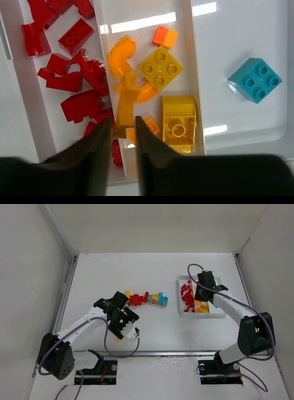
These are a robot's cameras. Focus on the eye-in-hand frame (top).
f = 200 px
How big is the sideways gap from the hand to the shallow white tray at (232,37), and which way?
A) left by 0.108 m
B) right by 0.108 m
B) right by 0.108 m
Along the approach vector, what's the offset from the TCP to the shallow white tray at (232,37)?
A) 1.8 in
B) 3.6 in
B) 3.6 in
